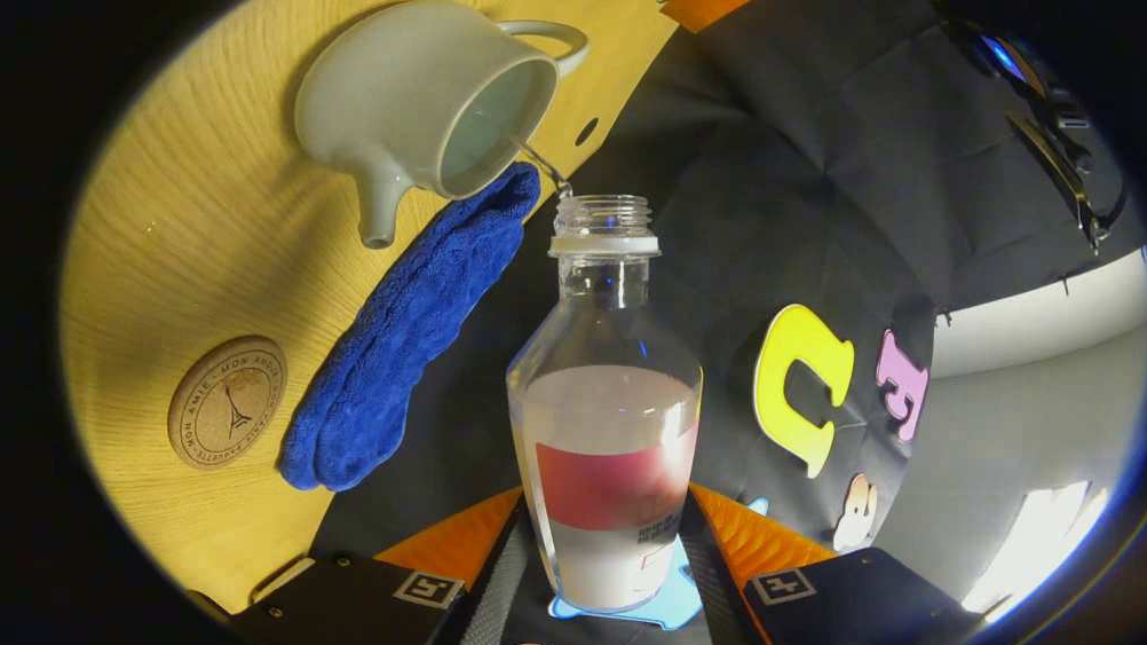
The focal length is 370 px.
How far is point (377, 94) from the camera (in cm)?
6.7
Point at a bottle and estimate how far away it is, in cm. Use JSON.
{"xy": [603, 379], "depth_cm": 8.9}
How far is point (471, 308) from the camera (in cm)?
38.3
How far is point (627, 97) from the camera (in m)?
0.51
